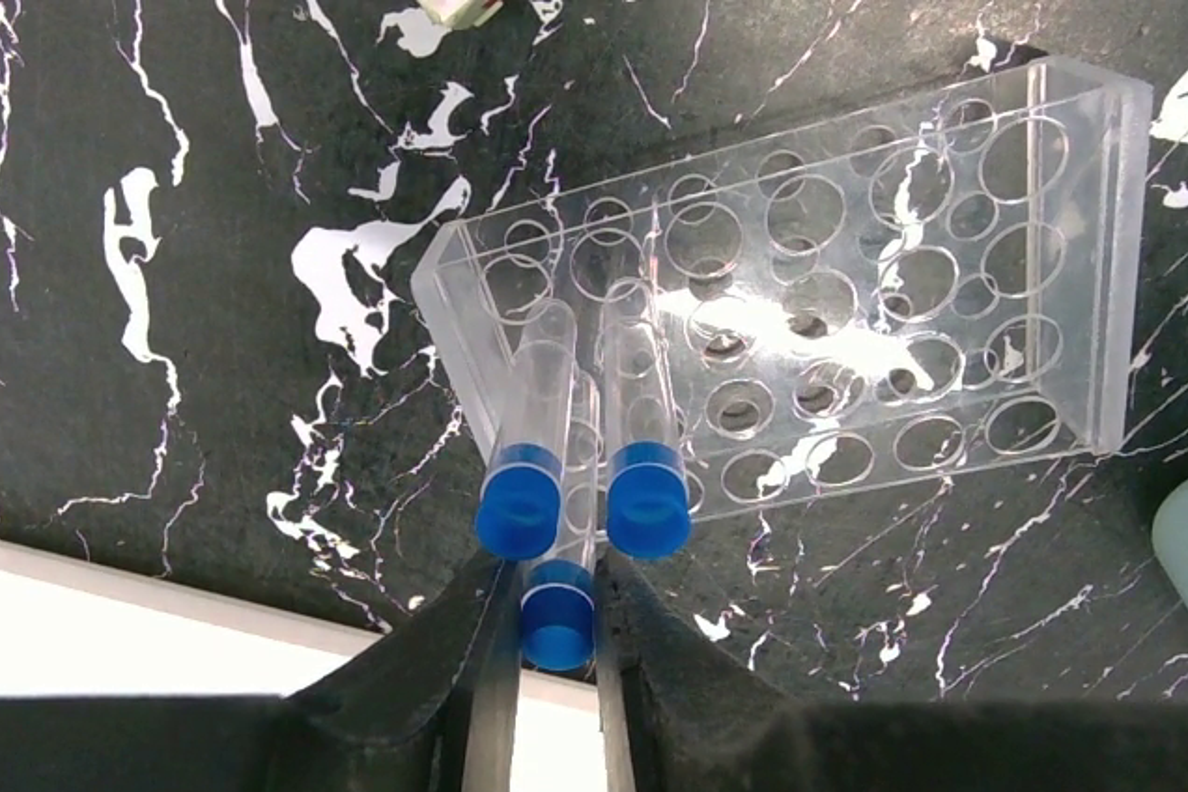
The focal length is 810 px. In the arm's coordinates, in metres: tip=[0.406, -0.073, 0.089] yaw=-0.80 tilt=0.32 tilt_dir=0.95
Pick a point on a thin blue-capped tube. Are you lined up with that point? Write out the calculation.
Thin blue-capped tube: pixel (520, 499)
Going straight down, the gripper lands at: (555, 552)
Gap right in the image ≈ -0.005 m
Gap up in the image ≈ 0.018 m
Image right, in the arm's axes = (cos(yaw), sin(yaw)) = (cos(-0.80), sin(-0.80)) = (0.697, -0.717)
Image up, in the arm's axes = (-sin(yaw), cos(yaw)) = (0.717, 0.697)
Move = gap right * image right + gap up * image up = -0.005 * (0.697, -0.717) + 0.018 * (0.717, 0.697) = (0.009, 0.016) m
New position = tip + move = (0.406, -0.073) + (0.009, 0.016) = (0.415, -0.057) m
Distance to move = sqrt(0.009^2 + 0.016^2) = 0.018 m
Lined up (within 0.02 m)? 0.018 < 0.02, so yes
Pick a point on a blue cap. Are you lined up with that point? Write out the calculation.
Blue cap: pixel (557, 608)
Going straight down, the gripper lands at: (555, 552)
Gap right in the image ≈ 0.002 m
Gap up in the image ≈ 0.005 m, after correcting for the viewing angle (in raw pixels, the point is below the landing spot)
Image right, in the arm's axes = (cos(yaw), sin(yaw)) = (cos(-0.80), sin(-0.80)) = (0.697, -0.717)
Image up, in the arm's axes = (-sin(yaw), cos(yaw)) = (0.717, 0.697)
Move = gap right * image right + gap up * image up = 0.002 * (0.697, -0.717) + 0.005 * (0.717, 0.697) = (0.005, 0.002) m
New position = tip + move = (0.406, -0.073) + (0.005, 0.002) = (0.411, -0.071) m
Distance to move = sqrt(0.005^2 + 0.002^2) = 0.005 m
Lined up (within 0.02 m)? 0.005 < 0.02, so yes
